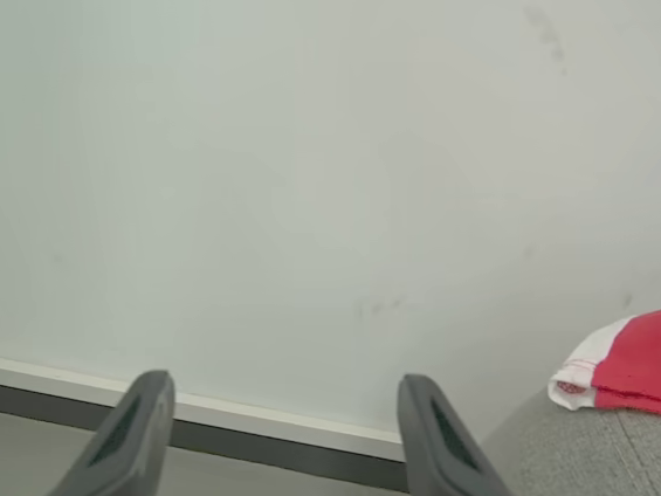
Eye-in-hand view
Depth estimate for point (110,261), please. Use a full sentence. The camera sees point (110,261) at a depth of 50.0 cm.
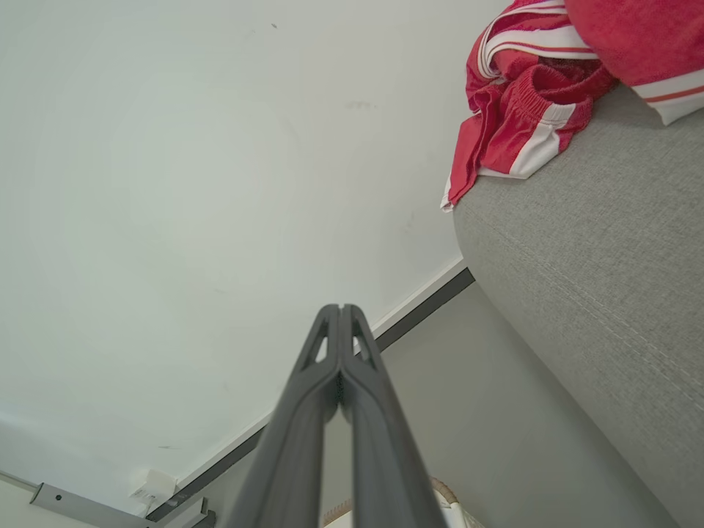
Depth estimate for point (653,326), please. Use a full sentence. The camera sees point (653,326) at a depth of 18.9 cm.
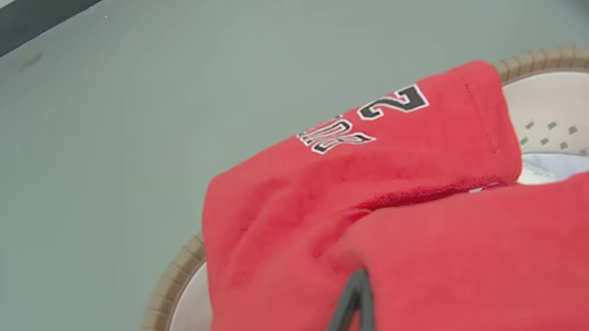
Depth estimate for point (74,325), please. Use a full sentence. The camera sees point (74,325) at a depth of 38.3 cm.
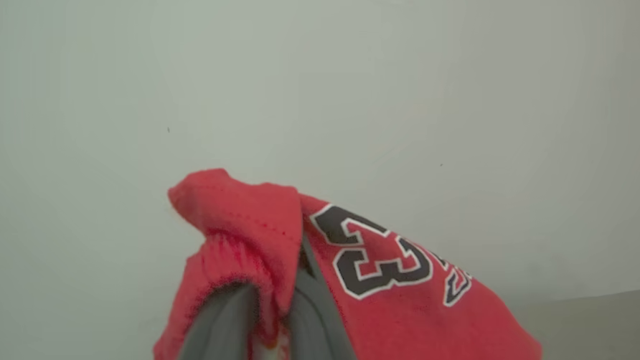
Depth estimate for point (527,17), please. Use a full sentence. The camera sees point (527,17) at a depth of 71.1 cm.
